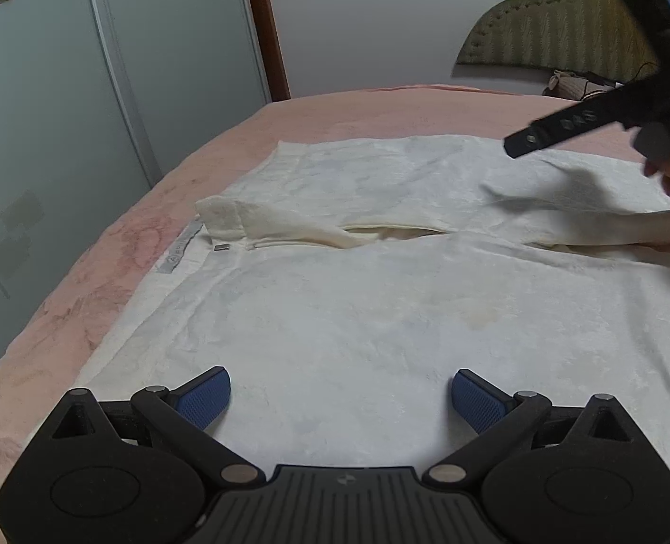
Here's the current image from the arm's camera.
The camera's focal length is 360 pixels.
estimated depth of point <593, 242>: 19.0 centimeters
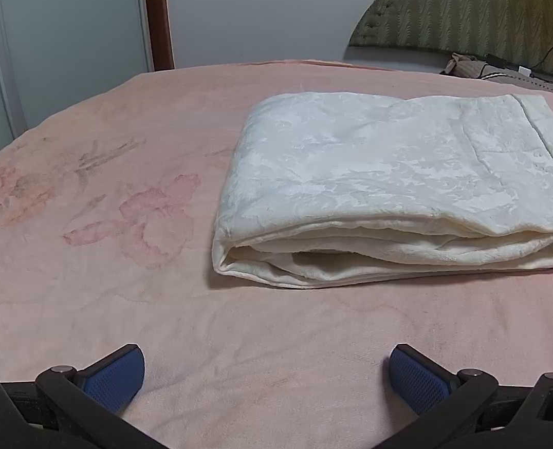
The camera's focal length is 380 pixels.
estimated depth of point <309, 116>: 28.6 centimeters
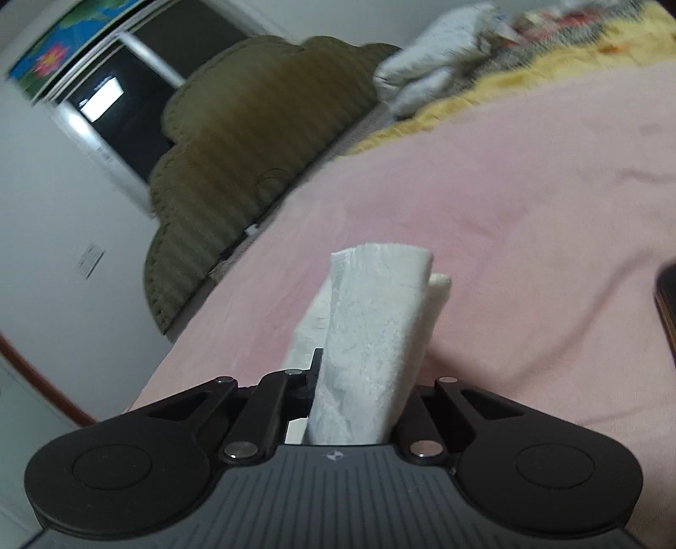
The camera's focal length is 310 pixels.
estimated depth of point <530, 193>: 13.6 centimeters
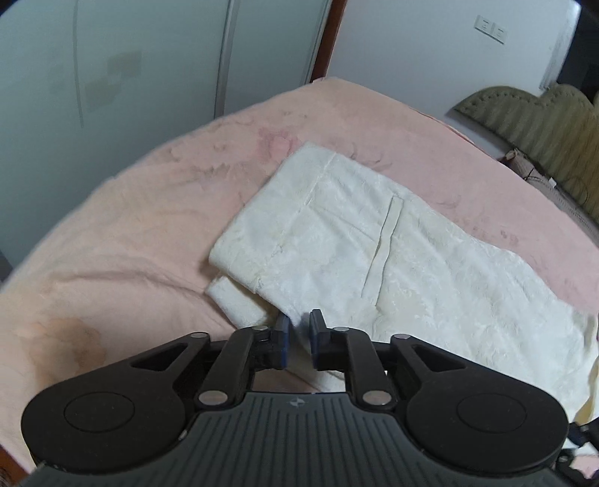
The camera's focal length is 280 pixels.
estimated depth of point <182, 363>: 7.5 centimeters
